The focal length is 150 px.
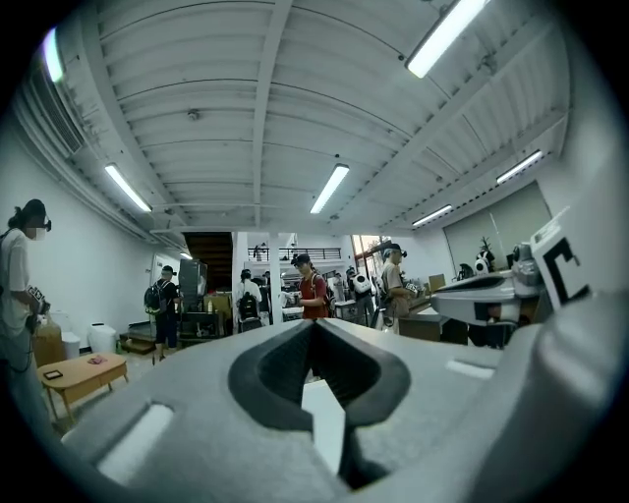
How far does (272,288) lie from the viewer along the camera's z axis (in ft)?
9.469

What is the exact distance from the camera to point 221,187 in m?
2.054

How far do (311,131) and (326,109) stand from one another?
0.989 feet

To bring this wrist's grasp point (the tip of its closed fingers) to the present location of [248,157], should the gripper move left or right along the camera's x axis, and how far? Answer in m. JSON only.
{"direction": "left", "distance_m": 0.834}

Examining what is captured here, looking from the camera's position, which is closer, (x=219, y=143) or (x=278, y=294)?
(x=219, y=143)

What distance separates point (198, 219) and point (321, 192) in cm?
271.4

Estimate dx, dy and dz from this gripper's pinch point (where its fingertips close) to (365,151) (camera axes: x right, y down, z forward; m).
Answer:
(0.685, -1.324, 1.615)

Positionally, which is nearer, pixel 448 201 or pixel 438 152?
pixel 438 152

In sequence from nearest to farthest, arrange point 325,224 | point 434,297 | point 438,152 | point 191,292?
1. point 434,297
2. point 438,152
3. point 191,292
4. point 325,224

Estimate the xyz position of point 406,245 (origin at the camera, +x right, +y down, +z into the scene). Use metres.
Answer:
(3.571, -0.066, 5.146)

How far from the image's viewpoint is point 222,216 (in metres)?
2.913

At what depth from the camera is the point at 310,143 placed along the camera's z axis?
62.20 inches

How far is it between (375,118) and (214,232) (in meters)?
3.836

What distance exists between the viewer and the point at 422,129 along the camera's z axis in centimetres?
129.5

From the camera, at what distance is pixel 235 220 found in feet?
9.854

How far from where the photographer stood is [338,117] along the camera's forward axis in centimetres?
126.3

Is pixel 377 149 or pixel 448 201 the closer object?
pixel 377 149

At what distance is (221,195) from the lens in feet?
7.305

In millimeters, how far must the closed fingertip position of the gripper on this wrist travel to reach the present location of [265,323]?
2734

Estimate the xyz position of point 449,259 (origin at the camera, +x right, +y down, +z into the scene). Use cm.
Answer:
(447.9, 42.9, 385.6)

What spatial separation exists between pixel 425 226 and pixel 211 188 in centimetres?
623.4

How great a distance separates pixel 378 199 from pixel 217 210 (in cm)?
332.2

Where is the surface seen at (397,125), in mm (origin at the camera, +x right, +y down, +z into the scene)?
(990, -1429, 1309)

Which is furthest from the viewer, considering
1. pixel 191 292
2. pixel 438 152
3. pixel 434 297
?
pixel 191 292

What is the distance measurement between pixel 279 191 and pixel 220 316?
100.74 inches

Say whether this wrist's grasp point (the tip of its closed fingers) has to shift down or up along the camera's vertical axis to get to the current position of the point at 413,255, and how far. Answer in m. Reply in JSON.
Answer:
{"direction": "down", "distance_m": 0.285}

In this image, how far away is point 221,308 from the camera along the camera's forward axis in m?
2.519
